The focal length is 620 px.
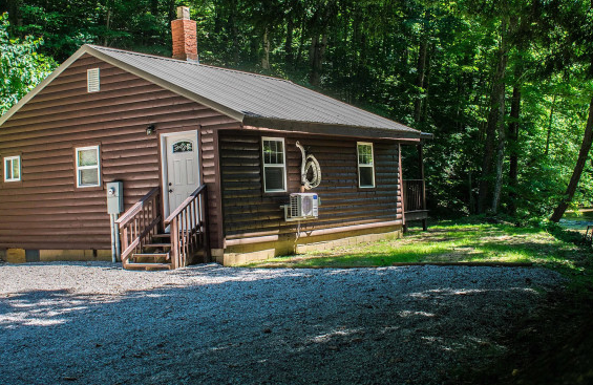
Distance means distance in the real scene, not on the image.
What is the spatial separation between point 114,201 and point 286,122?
4106 millimetres

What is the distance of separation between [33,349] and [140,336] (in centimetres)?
99

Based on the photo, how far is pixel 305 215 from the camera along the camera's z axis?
13.5 meters

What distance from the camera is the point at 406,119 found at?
2975 centimetres

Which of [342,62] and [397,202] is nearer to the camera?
[397,202]

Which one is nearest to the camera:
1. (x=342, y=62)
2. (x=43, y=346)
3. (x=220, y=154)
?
(x=43, y=346)

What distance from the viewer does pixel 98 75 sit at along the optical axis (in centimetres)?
1402

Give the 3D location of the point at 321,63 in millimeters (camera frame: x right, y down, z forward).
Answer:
(1252, -6428, 30773)

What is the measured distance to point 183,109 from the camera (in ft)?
41.1

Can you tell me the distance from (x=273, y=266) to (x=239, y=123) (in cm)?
274

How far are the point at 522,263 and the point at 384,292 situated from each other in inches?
119

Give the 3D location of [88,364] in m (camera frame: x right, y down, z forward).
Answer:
(-1.75, 1.45, 5.30)

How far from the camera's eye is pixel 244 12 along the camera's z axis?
7315 millimetres

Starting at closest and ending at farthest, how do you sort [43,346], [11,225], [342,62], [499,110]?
[43,346]
[11,225]
[499,110]
[342,62]

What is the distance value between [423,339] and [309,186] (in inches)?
342

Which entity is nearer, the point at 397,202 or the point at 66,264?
the point at 66,264

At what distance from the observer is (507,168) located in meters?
31.2

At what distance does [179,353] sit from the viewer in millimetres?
5542

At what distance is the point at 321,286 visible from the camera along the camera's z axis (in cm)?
876

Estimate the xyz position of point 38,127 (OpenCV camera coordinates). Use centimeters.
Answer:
(-636, -160, 1520)

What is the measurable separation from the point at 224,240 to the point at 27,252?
6.62 m

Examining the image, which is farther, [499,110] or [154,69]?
[499,110]

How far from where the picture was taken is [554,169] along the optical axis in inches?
1131
